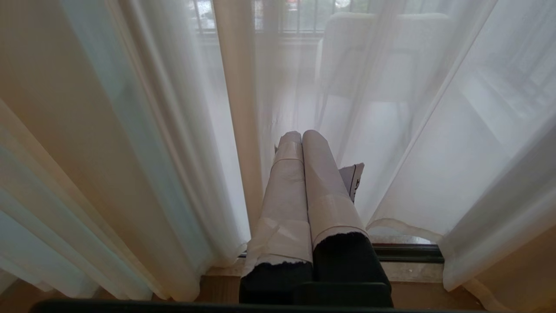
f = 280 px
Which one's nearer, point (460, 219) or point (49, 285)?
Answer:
Point (460, 219)
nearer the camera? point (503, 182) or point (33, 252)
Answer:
Point (503, 182)
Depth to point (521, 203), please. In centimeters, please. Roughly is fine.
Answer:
68cm
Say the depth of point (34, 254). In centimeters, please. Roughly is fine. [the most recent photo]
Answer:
96cm
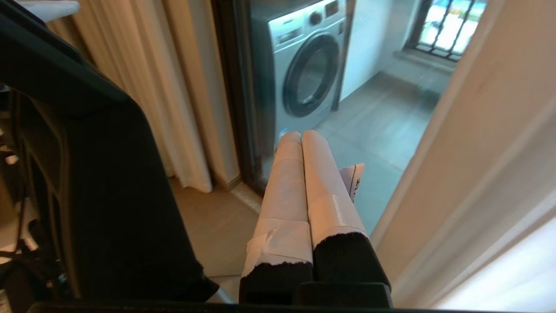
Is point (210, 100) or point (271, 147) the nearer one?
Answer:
Point (210, 100)
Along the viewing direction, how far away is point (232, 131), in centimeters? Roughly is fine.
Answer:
128cm
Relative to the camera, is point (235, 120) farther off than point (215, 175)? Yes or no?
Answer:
No
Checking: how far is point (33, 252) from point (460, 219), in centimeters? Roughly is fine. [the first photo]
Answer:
142cm
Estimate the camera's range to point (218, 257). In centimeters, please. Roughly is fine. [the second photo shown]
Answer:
116cm
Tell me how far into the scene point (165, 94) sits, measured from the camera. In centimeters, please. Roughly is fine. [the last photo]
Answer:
108cm
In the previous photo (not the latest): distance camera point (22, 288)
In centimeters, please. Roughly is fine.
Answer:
104cm
